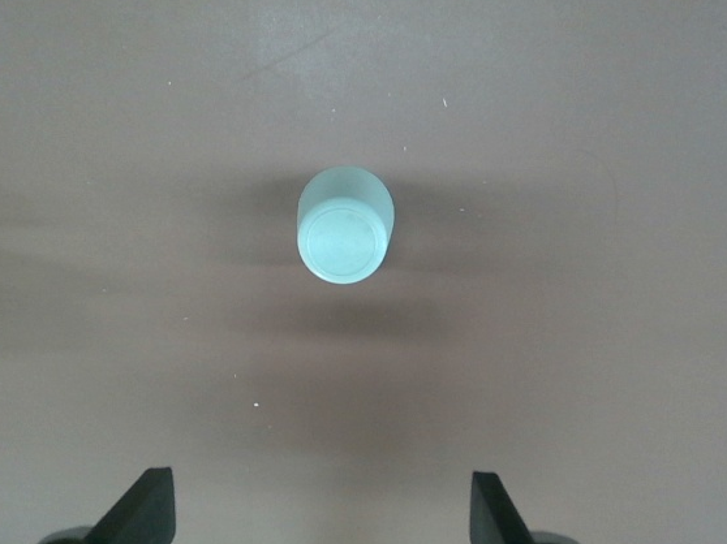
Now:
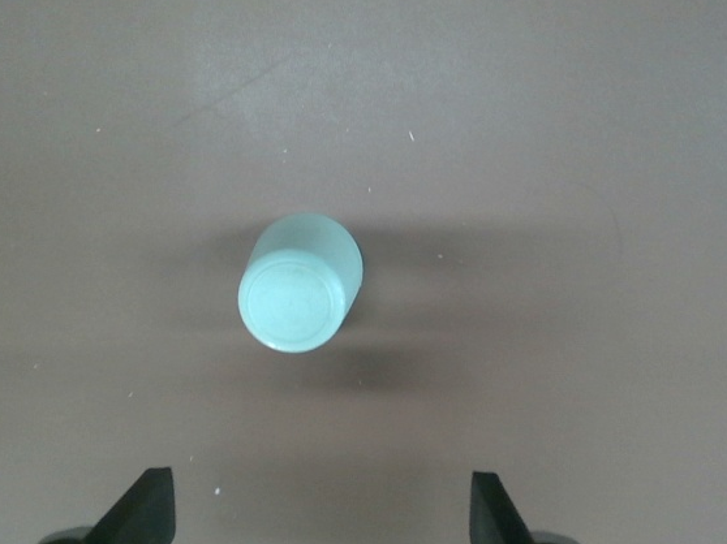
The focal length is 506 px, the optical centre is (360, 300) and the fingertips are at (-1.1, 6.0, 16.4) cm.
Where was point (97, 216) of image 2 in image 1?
[164, 161]
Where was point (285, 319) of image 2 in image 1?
[337, 256]
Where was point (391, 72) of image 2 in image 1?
[431, 44]
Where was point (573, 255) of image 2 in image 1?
[576, 216]
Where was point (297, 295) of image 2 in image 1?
[348, 236]
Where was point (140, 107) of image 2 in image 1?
[207, 64]
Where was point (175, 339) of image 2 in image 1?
[227, 271]
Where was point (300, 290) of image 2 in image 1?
[351, 232]
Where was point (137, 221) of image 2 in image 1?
[200, 167]
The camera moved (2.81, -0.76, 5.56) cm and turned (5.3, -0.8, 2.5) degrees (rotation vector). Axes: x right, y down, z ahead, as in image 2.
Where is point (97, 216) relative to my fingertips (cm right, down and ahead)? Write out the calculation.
Match in image 1: (164, 161)
Lens distortion: small
Without the rotation = (164, 161) rotated by (-5.3, 0.8, -2.5) degrees = (171, 219)
Shift in x = 171 - 97 = 74 px
Pixels from centre = 171 - 360 = -189 px
Depth = (focal length × move right - pixels from centre × move ahead) / shift = (506 × 2.81 - (-189) × 5.56) / 74 = (1421.86 - (-1050.84)) / 74 = 2472.7 / 74 = 33.4 cm
Right of the camera ≈ -17.5 cm
Down from the camera ≈ -5.6 cm
Offset = (right, down, depth) - fingertips = (-17.5, -5.6, 33.4) - (-1.1, 6.0, 16.4) = (-16.4, -11.6, 17.0) cm
Is that point where the fingertips would close? no
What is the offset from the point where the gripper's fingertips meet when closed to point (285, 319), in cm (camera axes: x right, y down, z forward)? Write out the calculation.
Match in image 1: (337, 256)
Lens distortion: small
Without the rotation = (337, 256) rotated by (-5.3, 0.8, -2.5) degrees = (343, 304)
Shift in x = 343 - 285 = 58 px
Pixels from centre = 343 - 360 = -17 px
Depth = (focal length × move right - pixels from centre × move ahead) / shift = (506 × 2.81 - (-17) × 5.56) / 58 = (1421.86 - (-94.52)) / 58 = 1516.38 / 58 = 26.1 cm
Right of the camera = (x - centre x) × depth / focal length = (285 - 360) × 26.1 / 506 = -3.9 cm
Down from the camera = (y - centre y) × depth / focal length = (319 - 300) × 26.1 / 506 = 1.0 cm
Offset = (right, down, depth) - fingertips = (-3.9, 1.0, 26.1) - (-1.1, 6.0, 16.4) = (-2.8, -5.0, 9.7) cm
Is that point where the fingertips would close? no
